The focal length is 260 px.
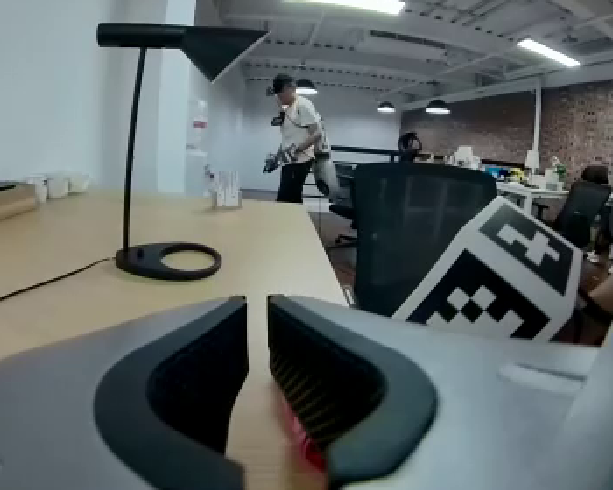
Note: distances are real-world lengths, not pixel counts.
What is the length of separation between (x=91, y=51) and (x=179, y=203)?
2.849ft

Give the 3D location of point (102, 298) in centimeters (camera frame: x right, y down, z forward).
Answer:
(-30.9, 10.3, 34.9)

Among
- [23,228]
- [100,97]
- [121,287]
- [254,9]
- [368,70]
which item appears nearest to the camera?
[121,287]

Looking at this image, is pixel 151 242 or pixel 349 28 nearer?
pixel 151 242

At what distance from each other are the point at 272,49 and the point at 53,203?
459.5 centimetres

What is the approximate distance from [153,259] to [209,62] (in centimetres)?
38.4

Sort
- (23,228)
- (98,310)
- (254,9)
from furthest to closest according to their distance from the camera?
1. (254,9)
2. (23,228)
3. (98,310)

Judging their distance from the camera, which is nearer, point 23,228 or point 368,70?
point 23,228

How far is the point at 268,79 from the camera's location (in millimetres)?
4067

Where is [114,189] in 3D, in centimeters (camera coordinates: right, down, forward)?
(-80.3, -19.5, 91.4)

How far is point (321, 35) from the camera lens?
11.698 ft

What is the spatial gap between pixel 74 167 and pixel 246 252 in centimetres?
95.5

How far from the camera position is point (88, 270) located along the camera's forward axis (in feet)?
1.307

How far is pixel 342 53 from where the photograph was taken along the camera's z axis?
12.877 feet

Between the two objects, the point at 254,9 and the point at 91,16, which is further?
the point at 254,9

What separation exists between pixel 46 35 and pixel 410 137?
7.764 feet

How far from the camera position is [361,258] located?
721mm

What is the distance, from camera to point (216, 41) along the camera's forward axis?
33.3cm

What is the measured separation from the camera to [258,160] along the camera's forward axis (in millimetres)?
4513

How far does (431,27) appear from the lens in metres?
2.920

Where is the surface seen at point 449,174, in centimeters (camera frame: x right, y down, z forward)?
(44.7, -19.6, 77.5)

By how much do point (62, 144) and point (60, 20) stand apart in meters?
0.521

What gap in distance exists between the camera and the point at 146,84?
1034mm
